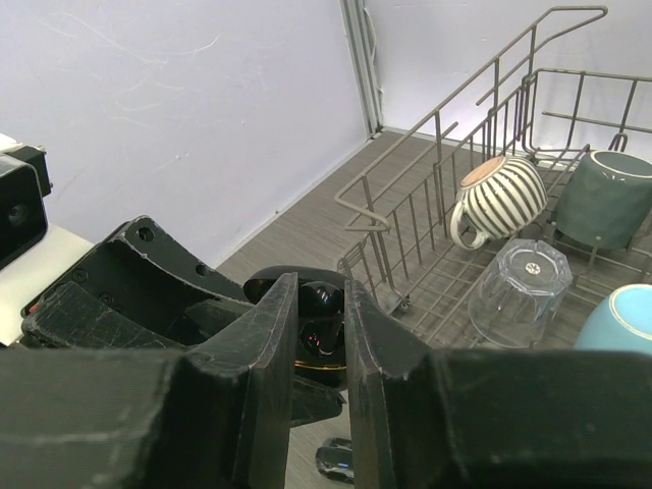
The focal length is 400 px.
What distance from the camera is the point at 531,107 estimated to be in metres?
0.61

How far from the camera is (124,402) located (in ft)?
0.10

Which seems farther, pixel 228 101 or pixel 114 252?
pixel 228 101

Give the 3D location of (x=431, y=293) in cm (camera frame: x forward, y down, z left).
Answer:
(52.6, 6.6, -13.7)

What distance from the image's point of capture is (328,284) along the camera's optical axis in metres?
0.14

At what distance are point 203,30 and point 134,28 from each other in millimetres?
100

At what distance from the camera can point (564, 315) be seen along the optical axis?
453 mm

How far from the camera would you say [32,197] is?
0.526 ft

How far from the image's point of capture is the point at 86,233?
1.917ft

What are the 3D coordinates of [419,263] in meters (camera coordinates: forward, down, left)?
(0.571, 0.028, -0.131)

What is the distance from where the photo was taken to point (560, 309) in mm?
460

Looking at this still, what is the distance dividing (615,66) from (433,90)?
306 mm

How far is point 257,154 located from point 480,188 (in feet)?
1.41

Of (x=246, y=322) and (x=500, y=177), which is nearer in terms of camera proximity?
(x=246, y=322)

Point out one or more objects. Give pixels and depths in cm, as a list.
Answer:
- black earbud [324, 304]: 13.5 cm

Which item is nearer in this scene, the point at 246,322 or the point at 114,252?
the point at 246,322

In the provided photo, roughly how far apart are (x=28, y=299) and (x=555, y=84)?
2.202 feet

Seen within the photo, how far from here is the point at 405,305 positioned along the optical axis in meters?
0.50
